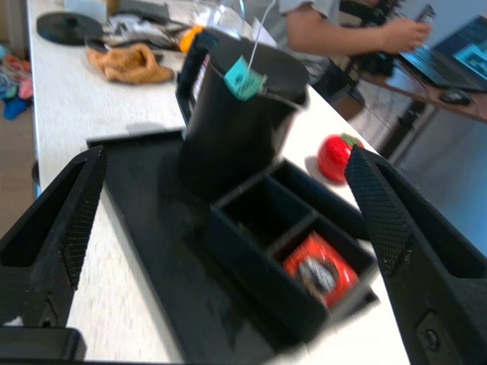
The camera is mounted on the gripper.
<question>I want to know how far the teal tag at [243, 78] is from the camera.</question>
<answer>37 centimetres</answer>
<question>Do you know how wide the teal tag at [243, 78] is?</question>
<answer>4 centimetres</answer>
